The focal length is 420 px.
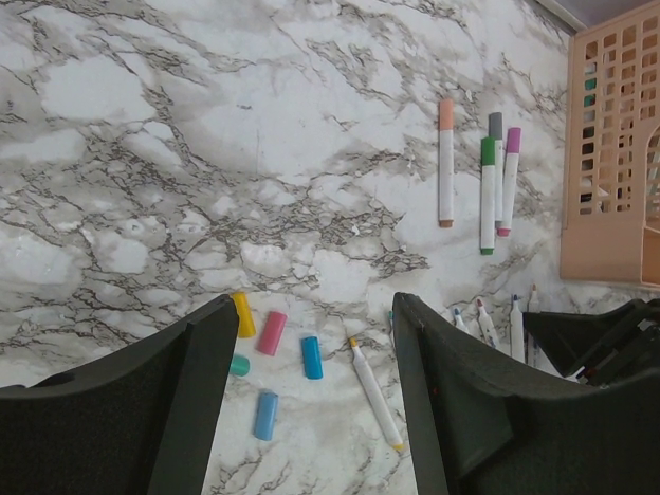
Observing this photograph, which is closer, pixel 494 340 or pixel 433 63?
pixel 433 63

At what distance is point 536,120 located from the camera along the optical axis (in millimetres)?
493

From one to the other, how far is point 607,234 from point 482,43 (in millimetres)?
258

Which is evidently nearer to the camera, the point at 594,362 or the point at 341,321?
the point at 341,321

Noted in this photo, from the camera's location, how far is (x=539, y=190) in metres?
0.493

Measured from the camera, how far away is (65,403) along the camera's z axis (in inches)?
2.12

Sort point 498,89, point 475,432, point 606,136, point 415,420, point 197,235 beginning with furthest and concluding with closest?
point 606,136
point 498,89
point 197,235
point 415,420
point 475,432

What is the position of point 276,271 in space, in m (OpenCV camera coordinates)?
(-0.039, 0.017, 0.304)

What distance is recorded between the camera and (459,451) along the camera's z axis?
0.075m

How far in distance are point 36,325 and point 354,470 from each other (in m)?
0.256

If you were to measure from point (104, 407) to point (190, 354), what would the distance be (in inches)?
1.44

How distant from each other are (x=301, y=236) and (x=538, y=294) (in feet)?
1.069

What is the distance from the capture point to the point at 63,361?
0.232 m

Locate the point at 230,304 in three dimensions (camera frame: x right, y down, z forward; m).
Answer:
(-0.033, 0.019, 0.138)

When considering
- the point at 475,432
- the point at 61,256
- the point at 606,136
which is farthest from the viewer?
the point at 606,136

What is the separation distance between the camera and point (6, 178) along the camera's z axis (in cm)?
22.0

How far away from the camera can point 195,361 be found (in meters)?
0.103

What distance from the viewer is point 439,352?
90mm

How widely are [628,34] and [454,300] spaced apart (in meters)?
0.388

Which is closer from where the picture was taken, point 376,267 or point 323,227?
point 323,227

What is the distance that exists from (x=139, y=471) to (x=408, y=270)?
1.050 feet

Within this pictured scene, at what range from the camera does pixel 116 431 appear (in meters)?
0.066

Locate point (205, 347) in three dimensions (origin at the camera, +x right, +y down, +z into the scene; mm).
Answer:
(-34, 27, 112)
